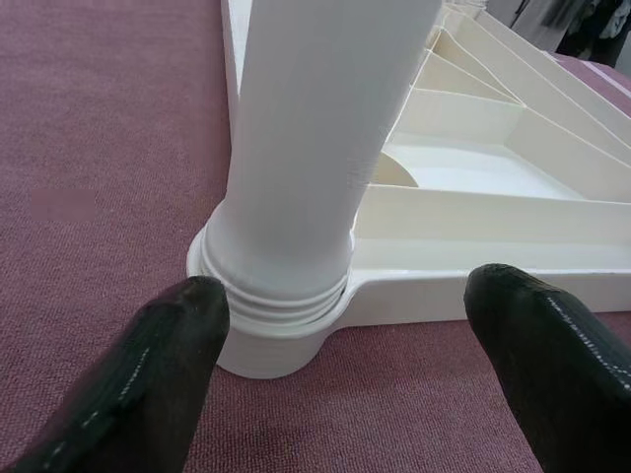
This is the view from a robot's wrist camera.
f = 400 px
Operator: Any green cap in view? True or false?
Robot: False
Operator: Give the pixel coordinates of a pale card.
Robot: Pale card not found
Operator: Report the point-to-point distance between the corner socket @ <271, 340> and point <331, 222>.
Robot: 4.4cm
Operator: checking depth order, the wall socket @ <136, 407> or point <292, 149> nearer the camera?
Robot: Not in the image
